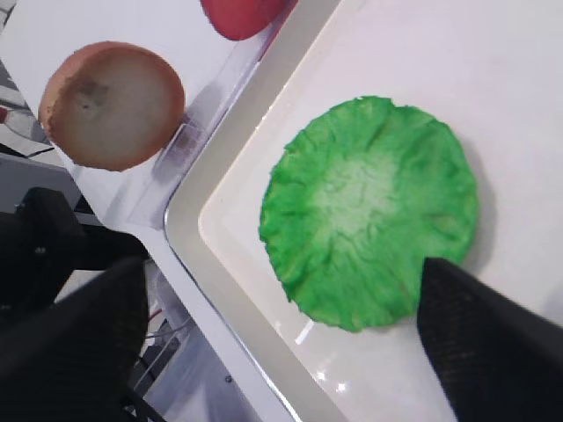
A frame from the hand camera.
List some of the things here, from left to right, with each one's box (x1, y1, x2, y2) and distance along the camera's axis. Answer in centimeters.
- brown toy bread slice: [39, 41, 185, 171], 29.6 cm
- white tray: [167, 0, 563, 422], 22.2 cm
- green toy lettuce: [260, 97, 479, 331], 22.5 cm

